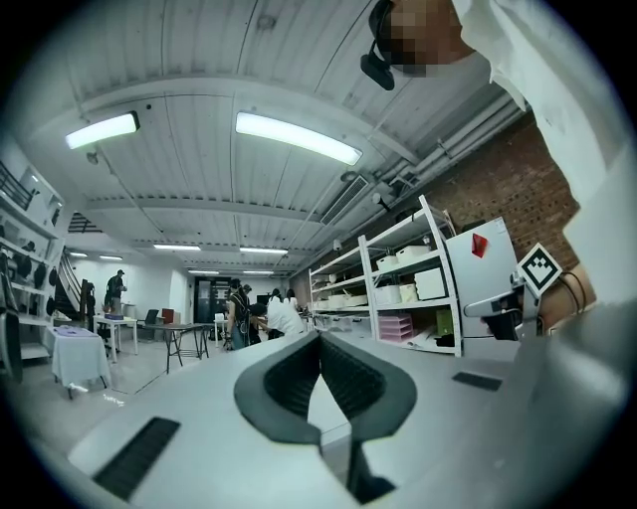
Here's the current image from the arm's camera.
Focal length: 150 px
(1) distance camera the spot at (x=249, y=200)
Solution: It's 242 centimetres away.
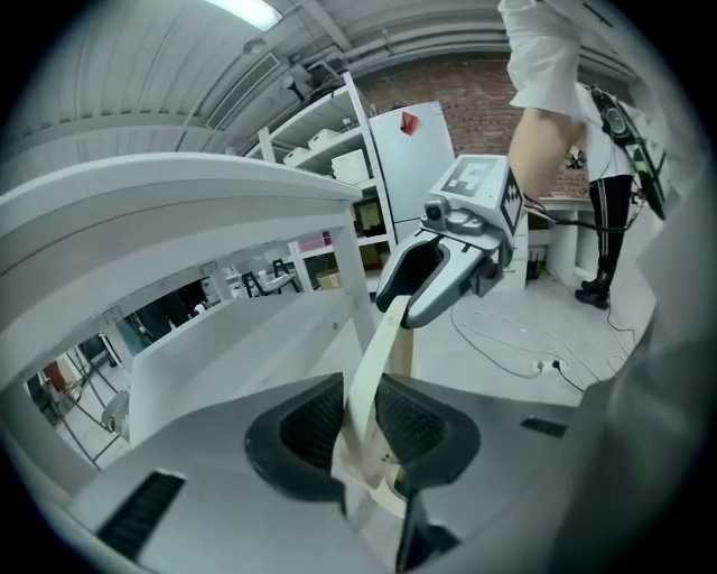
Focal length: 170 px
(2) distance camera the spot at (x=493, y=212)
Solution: It's 11 centimetres away.
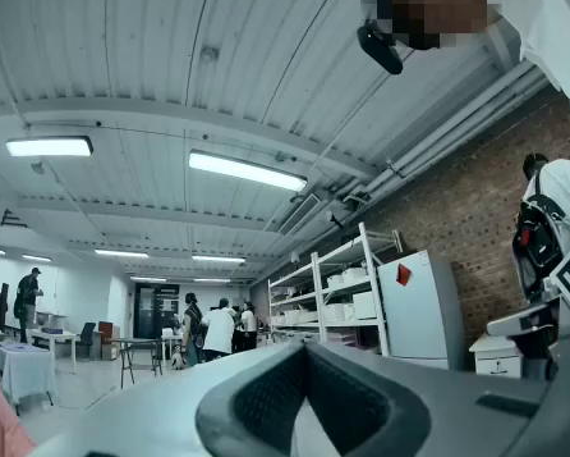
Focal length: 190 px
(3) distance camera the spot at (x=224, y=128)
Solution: It's 161 centimetres away.
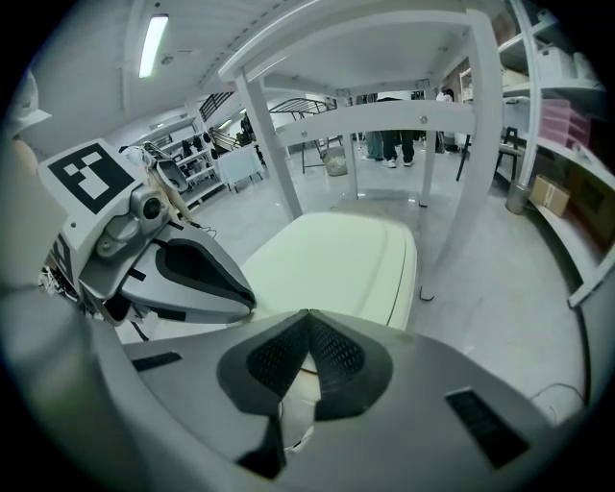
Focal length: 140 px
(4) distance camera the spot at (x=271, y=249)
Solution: It's 20 centimetres away.
